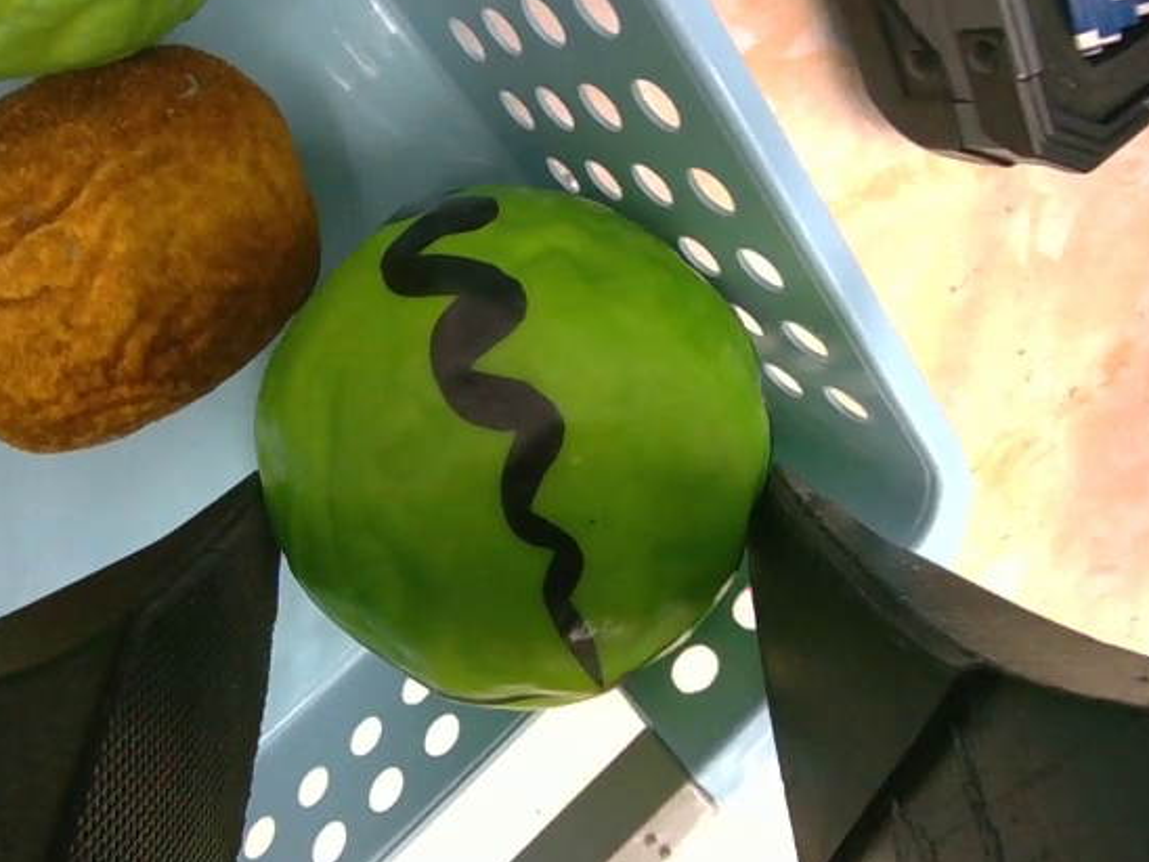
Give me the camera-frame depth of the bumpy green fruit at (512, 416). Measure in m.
Roughly 0.109 m
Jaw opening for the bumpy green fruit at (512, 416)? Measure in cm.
Roughly 6.8 cm
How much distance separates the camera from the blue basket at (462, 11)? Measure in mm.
Roughly 146 mm
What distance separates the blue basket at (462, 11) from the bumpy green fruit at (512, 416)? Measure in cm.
Roughly 7.4 cm
